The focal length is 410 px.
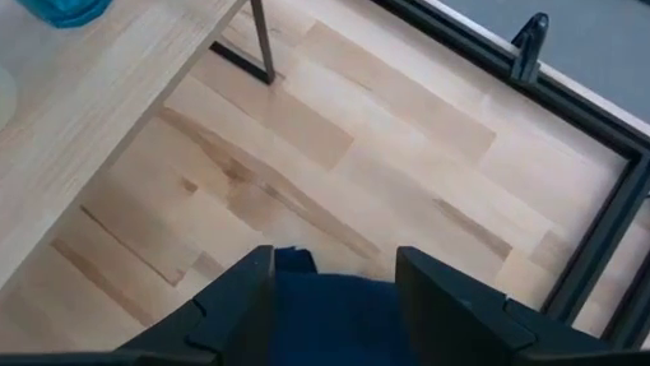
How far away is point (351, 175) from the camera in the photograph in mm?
409

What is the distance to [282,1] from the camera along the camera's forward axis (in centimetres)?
45.8

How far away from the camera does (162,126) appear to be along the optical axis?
0.418 metres

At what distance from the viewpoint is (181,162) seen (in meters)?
0.409

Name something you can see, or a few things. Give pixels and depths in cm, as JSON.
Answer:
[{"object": "cloth", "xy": [339, 334], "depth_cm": 35.1}]

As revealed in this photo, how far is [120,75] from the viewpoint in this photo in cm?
27.4

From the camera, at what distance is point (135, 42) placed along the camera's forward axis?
281 millimetres

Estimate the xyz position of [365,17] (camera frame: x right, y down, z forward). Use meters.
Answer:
(0.043, -0.178, 0.454)

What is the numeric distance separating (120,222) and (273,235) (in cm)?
14.9

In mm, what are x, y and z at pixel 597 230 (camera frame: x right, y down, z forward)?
(246, 43, 386)

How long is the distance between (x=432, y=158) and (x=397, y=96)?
74 mm

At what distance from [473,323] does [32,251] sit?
0.269 m

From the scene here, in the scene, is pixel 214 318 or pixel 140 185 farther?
pixel 140 185

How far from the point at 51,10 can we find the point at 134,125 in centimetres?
9.4

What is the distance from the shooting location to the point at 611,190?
16.05 inches

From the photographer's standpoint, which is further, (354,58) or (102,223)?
(354,58)

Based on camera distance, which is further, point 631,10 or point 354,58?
point 631,10

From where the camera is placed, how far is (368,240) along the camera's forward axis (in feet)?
1.289
